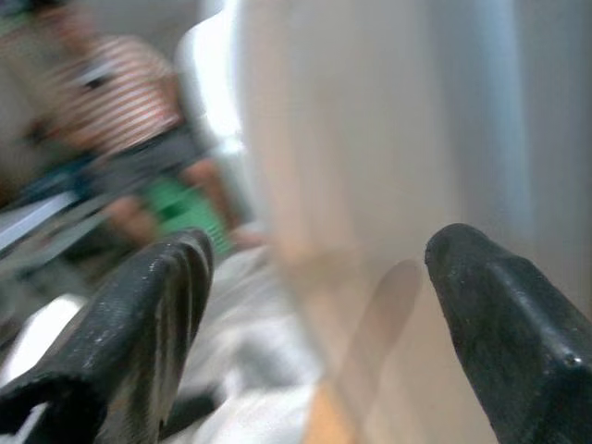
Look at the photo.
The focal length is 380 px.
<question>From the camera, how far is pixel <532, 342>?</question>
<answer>6.0 cm.</answer>
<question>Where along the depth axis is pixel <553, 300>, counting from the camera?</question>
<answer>6.2 cm.</answer>
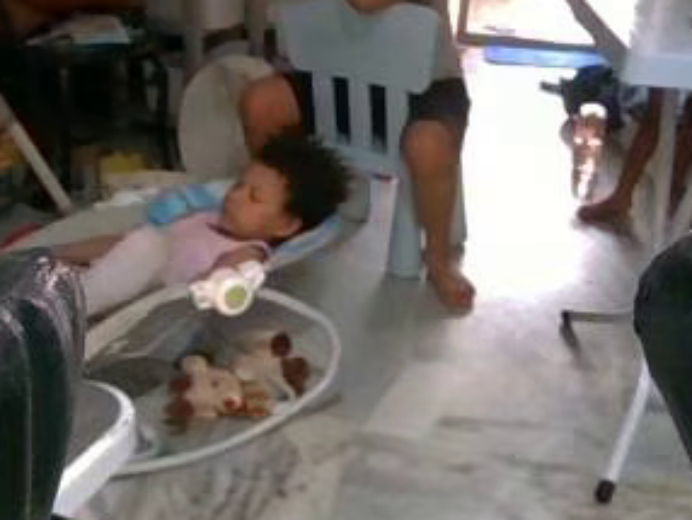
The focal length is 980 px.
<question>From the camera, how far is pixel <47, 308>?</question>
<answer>8.9 cm.</answer>
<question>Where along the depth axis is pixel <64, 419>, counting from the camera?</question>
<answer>9.4 cm.</answer>
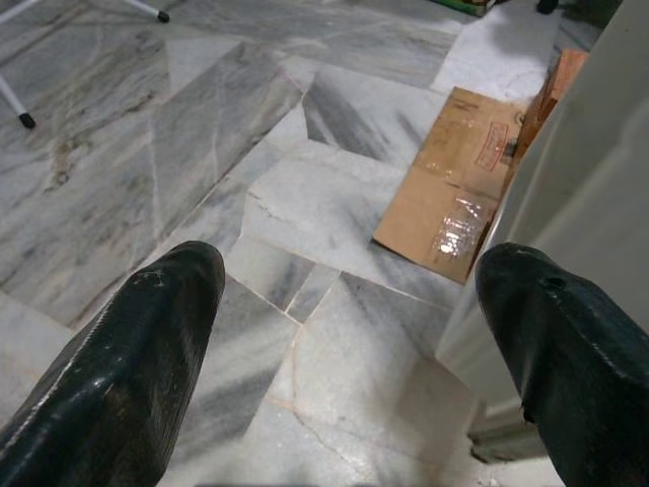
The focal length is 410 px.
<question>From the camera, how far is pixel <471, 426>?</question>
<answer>67.4 cm.</answer>
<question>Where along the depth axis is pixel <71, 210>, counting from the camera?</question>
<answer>92.5 cm.</answer>
